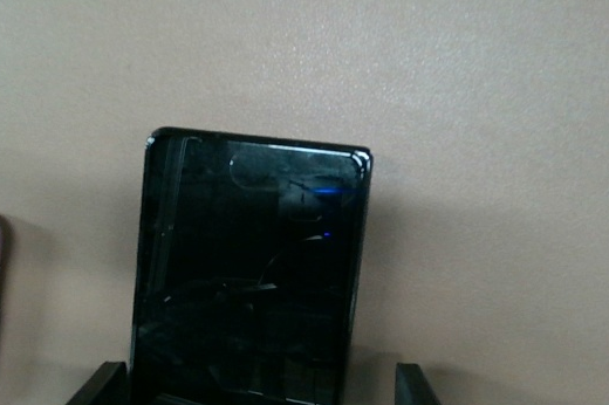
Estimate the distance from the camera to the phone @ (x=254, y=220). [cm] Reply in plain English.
Somewhere near 13.4 cm.
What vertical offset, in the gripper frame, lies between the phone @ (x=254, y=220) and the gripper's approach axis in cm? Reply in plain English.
Nudge it 5.9 cm up.
